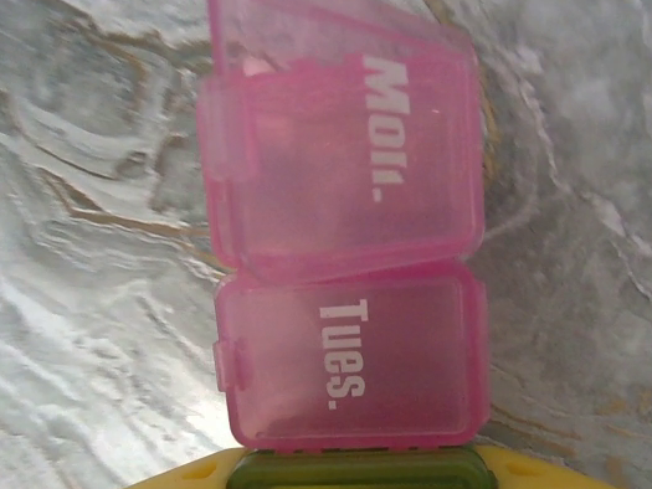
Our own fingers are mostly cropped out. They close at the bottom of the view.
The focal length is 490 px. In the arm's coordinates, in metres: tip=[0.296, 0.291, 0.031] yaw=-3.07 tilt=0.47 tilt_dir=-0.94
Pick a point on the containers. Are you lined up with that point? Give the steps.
Containers: at (349, 354)
Spot straight below the gripper: (362, 475)
Offset right in the picture ≈ 0.004 m
Offset up in the picture ≈ 0.027 m
Picture right, in the arm's axes = (cos(yaw), sin(yaw)) = (cos(-3.07), sin(-3.07)) = (-0.997, -0.072)
Picture up, in the arm's axes = (-sin(yaw), cos(yaw)) = (0.072, -0.997)
Move = offset right × picture right + offset up × picture up = 0.004 × (-0.997, -0.072) + 0.027 × (0.072, -0.997) = (-0.002, -0.027) m
New position = tip + move = (0.296, 0.291) + (-0.002, -0.027) = (0.294, 0.264) m
Length of the move = √((-0.002)² + (-0.027)²) = 0.027 m
Lined up (within 0.02 m)? 0.027 ≥ 0.02, so no
